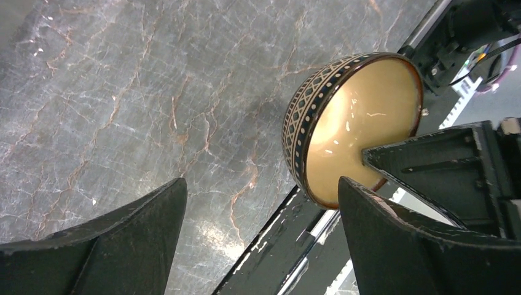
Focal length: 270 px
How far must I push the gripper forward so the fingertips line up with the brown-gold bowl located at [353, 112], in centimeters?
7.5 centimeters.
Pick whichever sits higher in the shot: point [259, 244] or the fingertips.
The fingertips.
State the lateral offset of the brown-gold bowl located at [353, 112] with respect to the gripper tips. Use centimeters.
Right by 7.3 centimeters.
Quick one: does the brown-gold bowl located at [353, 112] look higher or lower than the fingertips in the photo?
Higher.
